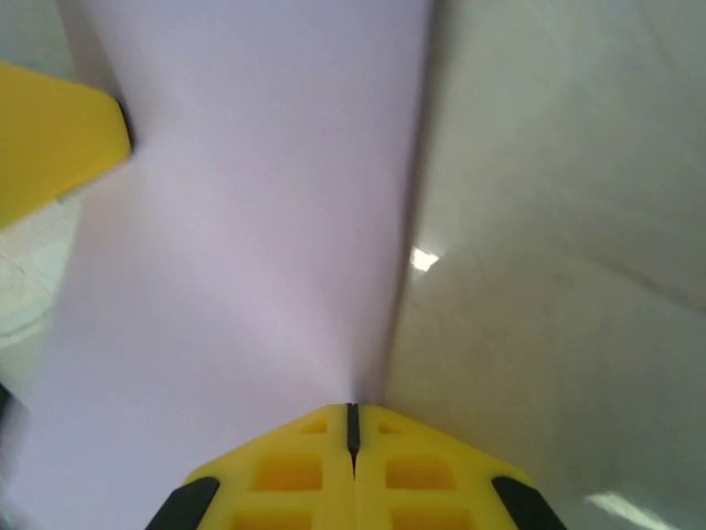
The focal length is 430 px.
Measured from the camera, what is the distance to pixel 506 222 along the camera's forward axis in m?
0.062

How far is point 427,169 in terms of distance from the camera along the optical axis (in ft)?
0.215

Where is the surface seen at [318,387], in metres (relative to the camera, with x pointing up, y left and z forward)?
(-0.028, 0.007, 0.102)

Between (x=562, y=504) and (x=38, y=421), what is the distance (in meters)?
0.352

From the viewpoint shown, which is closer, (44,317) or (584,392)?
(584,392)

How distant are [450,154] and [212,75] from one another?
0.050 m

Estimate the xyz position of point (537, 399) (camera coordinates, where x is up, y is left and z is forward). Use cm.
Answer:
(-2.1, -3.1, 7.0)

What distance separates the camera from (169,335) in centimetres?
13.6

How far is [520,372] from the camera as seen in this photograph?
0.070m

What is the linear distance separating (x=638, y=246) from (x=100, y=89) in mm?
118

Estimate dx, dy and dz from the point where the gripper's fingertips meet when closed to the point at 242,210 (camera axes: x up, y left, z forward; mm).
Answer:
(47, 24, 0)

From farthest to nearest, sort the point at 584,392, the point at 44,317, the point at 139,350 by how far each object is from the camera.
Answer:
the point at 44,317 > the point at 139,350 > the point at 584,392

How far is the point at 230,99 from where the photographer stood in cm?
8.3

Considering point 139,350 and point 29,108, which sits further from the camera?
point 139,350

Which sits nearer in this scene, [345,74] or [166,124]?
[345,74]

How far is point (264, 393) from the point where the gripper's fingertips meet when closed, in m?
0.034

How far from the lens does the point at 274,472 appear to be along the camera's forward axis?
0.072 meters

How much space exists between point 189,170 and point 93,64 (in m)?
0.038

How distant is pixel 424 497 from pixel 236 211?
0.217 ft

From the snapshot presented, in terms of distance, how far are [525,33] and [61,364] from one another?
0.251 metres

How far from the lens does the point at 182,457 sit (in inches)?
6.76

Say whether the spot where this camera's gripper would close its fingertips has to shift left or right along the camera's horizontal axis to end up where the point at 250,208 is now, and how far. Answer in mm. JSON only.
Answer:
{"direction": "left", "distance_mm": 22}

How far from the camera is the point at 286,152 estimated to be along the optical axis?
80 millimetres

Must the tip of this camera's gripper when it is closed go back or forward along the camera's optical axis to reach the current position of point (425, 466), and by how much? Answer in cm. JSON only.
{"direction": "back", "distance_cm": 2.2}

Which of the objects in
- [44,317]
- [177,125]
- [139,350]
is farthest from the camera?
[44,317]

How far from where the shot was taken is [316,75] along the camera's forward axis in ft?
0.230

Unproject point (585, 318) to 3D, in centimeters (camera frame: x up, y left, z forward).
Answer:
(-0.7, -3.3, 6.0)
